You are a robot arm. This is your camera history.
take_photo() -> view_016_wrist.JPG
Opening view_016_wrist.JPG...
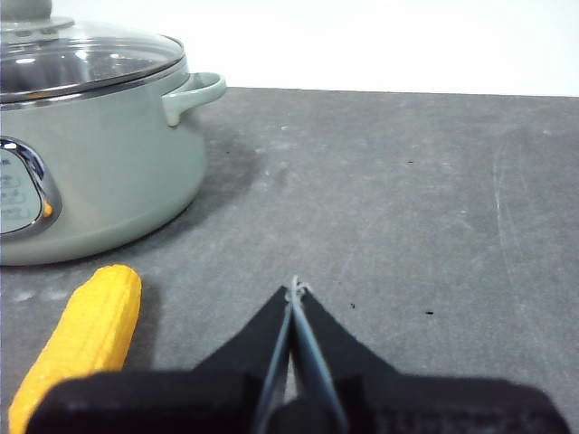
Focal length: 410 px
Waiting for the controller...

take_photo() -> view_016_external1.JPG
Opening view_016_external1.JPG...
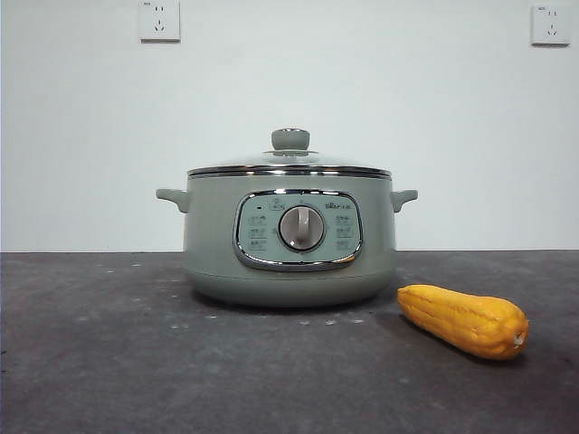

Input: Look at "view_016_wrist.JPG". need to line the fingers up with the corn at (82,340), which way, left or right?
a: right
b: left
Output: b
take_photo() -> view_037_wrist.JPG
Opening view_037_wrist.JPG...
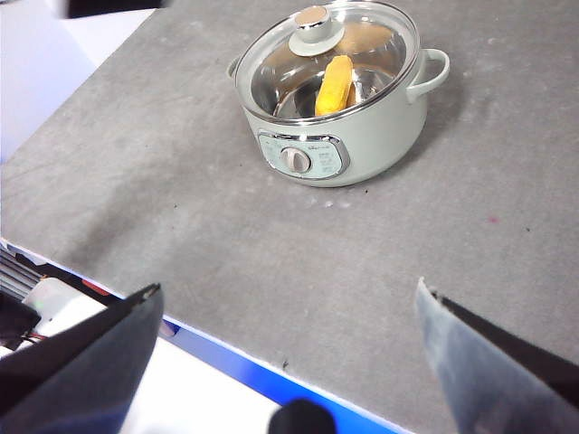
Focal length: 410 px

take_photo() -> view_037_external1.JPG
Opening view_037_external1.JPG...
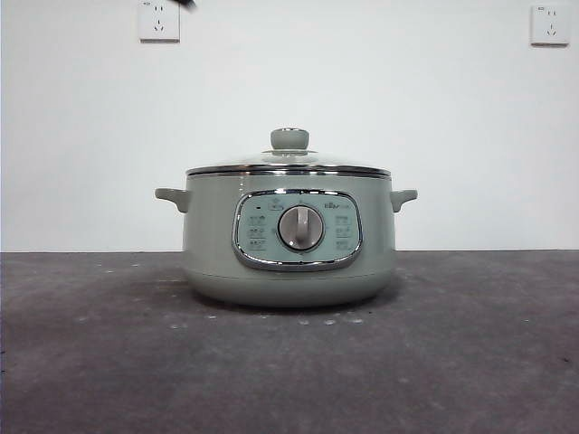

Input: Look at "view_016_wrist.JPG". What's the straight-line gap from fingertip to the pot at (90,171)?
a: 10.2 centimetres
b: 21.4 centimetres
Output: b
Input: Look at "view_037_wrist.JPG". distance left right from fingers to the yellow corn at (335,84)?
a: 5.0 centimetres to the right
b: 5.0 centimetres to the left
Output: a
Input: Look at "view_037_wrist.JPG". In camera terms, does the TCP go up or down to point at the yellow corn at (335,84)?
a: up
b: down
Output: a
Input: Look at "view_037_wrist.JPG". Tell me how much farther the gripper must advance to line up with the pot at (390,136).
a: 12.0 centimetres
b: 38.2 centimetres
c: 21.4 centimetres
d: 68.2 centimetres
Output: b
